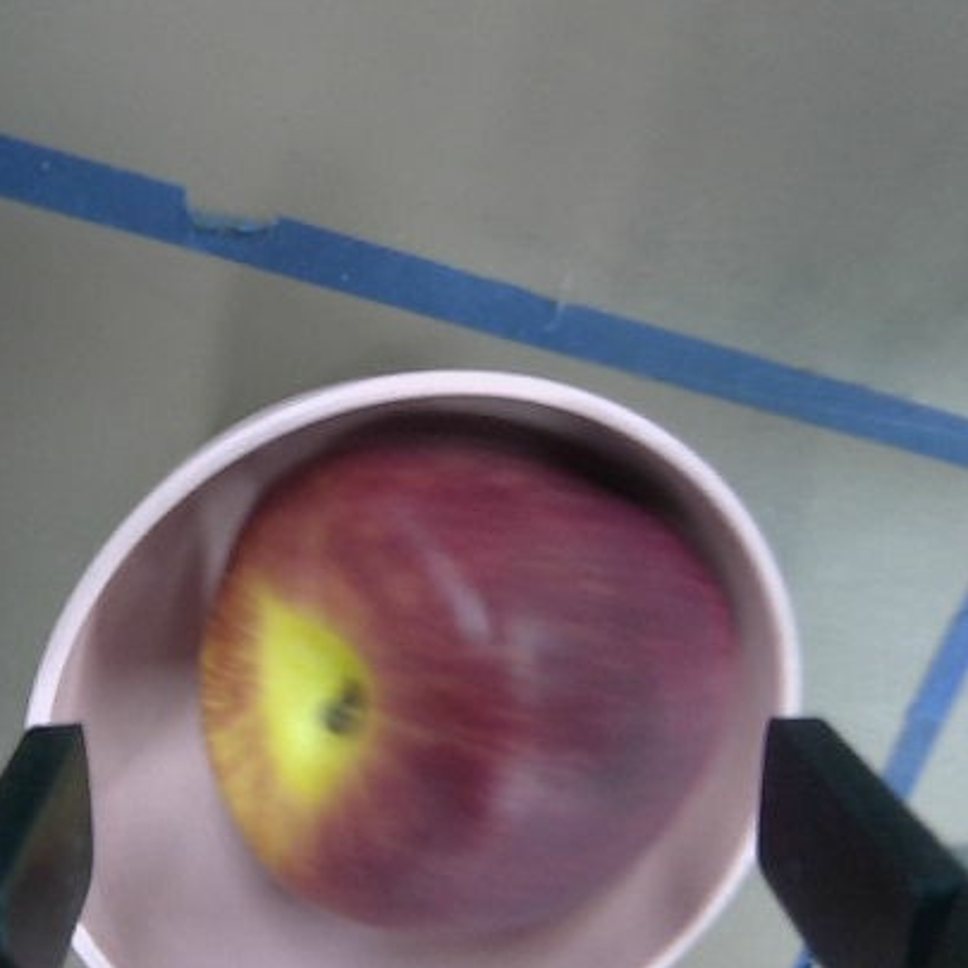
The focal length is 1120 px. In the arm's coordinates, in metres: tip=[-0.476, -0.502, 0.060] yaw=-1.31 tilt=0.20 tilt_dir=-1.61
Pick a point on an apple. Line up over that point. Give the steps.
Apple: at (467, 658)
Where the gripper would land: (393, 702)
Gap right in the picture ~ 0.012 m
Gap up in the picture ~ 0.008 m
Picture right, in the arm's axes = (cos(yaw), sin(yaw)) = (cos(-1.31), sin(-1.31)) = (0.258, -0.966)
Picture up, in the arm's axes = (-sin(yaw), cos(yaw)) = (0.966, 0.258)
Move = gap right * picture right + gap up * picture up = 0.012 * (0.258, -0.966) + 0.008 * (0.966, 0.258) = (0.011, -0.010) m
Target = tip + move = (-0.476, -0.502) + (0.011, -0.010) = (-0.465, -0.512) m
Distance to move = sqrt(0.011**2 + (-0.010)**2) = 0.015 m
Lined up before the move (within 0.02 m)? 0.015 < 0.02, so yes
